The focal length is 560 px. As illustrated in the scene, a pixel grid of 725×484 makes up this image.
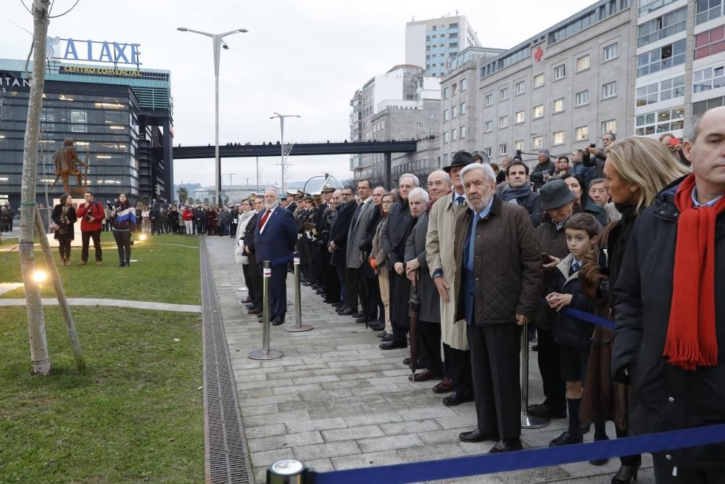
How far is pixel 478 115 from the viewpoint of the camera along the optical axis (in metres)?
71.6

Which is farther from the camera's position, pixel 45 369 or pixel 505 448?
pixel 45 369

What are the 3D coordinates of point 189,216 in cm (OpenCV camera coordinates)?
(-1111, -163, 3575)

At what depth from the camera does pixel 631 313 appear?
89.7 inches

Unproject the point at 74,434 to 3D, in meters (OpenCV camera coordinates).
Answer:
(-2.19, 1.46, 4.22)

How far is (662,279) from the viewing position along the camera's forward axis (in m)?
2.07

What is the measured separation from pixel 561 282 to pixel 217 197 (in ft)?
114

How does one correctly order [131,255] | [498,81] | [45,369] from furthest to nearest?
1. [498,81]
2. [131,255]
3. [45,369]

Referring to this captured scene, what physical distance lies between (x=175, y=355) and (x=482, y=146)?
67.7 metres

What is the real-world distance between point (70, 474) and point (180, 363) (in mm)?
2720

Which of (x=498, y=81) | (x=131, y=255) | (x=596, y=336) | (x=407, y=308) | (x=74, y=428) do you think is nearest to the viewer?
(x=596, y=336)

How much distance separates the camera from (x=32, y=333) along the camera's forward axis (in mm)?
5387

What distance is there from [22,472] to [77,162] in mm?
16797

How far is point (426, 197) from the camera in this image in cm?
650

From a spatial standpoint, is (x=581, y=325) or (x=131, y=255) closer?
(x=581, y=325)

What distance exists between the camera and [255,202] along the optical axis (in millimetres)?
10719

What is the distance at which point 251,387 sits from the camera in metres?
5.63

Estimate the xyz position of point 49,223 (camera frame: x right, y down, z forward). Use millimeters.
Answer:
(-14225, -857, 25297)

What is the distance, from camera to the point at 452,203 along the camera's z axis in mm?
5273

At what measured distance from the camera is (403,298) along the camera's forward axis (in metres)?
6.82

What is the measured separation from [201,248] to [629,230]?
23.6m

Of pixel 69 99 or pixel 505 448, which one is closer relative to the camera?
pixel 505 448

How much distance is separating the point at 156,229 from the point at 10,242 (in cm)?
1186
